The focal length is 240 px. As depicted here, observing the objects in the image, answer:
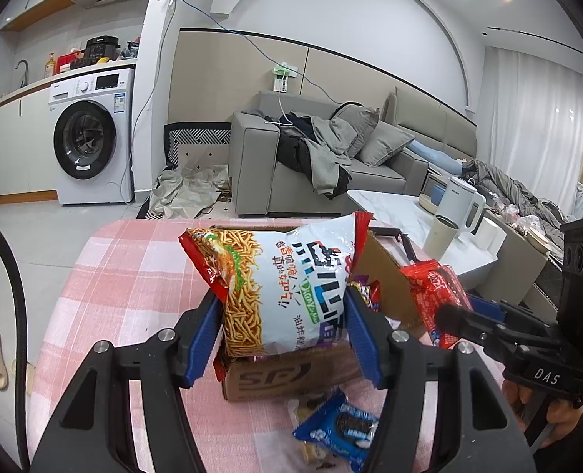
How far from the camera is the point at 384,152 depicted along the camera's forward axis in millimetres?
1800

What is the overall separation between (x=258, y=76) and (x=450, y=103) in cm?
284.4

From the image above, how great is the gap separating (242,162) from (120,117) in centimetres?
82.7

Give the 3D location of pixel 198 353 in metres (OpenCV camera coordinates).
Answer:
(-0.032, 0.041, 0.070)

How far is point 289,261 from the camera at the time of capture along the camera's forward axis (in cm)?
10.7

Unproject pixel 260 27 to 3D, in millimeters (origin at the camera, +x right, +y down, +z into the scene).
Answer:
(-254, -1799, 1432)

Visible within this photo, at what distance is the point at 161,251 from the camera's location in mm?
370

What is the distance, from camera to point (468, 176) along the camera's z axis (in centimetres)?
213.1

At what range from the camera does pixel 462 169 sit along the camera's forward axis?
2227 mm

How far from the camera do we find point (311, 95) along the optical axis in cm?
194.3

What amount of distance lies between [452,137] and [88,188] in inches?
168.91

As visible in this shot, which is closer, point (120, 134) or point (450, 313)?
point (450, 313)

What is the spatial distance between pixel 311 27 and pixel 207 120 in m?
1.326

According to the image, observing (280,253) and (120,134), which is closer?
(280,253)

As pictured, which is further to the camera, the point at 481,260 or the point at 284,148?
the point at 284,148

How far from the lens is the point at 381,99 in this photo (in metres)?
2.189

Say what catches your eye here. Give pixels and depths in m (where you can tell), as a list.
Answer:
- brown cardboard box [286, 374]: 0.164 m
- blue cookie packet [338, 435]
- white noodle-snack bag [283, 278]: 0.100 m
- white kettle [462, 206]: 0.857 m
- pink checked tablecloth [129, 278]: 0.300 m
- grey sofa [255, 162]: 1.231 m

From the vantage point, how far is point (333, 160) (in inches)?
55.09
